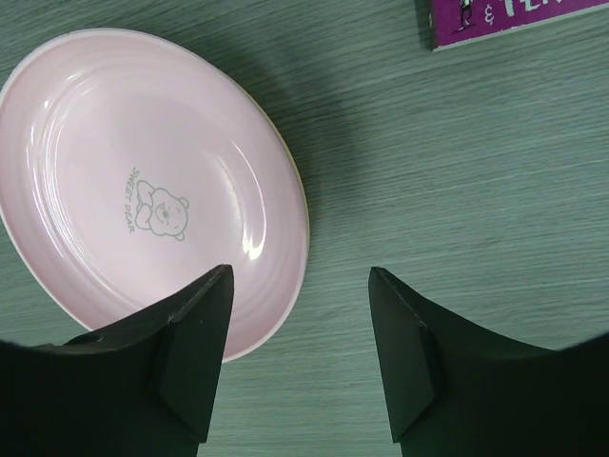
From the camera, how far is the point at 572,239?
0.203 metres

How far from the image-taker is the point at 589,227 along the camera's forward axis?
19.9 centimetres

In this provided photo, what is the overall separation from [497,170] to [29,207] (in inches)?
11.03

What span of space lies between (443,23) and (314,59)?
0.066 metres

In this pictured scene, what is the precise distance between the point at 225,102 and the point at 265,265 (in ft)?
0.311

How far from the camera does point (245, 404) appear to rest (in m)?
0.292

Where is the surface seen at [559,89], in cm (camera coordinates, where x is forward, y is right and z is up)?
(17.9, 12.4, 6.8)

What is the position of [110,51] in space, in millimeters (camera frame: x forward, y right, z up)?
(183, -97, 87)

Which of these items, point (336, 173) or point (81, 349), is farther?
point (336, 173)

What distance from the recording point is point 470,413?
0.198 feet

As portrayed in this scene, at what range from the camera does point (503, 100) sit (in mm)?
186

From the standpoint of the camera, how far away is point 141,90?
0.200 metres

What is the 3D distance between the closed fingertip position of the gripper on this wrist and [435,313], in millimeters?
66

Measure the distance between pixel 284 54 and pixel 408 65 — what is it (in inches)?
2.55

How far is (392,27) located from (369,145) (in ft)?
0.193

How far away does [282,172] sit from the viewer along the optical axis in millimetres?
193

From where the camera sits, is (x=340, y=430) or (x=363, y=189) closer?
(x=363, y=189)

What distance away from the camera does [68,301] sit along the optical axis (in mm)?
247

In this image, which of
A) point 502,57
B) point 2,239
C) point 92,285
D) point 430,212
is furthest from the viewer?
point 2,239

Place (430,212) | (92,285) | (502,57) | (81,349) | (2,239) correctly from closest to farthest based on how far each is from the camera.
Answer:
(81,349), (502,57), (430,212), (92,285), (2,239)

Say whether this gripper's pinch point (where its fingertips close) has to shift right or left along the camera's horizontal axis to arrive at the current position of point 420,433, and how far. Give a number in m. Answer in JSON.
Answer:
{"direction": "right", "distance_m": 0.028}

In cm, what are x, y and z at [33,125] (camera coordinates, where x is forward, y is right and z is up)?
(21.2, -15.7, 5.9)

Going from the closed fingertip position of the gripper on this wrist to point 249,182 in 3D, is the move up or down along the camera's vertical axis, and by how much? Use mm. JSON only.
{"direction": "up", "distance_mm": 44}

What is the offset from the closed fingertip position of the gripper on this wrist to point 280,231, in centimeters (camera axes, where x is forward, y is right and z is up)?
(6.4, -1.2, 1.6)

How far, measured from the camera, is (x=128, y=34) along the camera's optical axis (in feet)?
0.548

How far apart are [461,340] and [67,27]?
0.260m
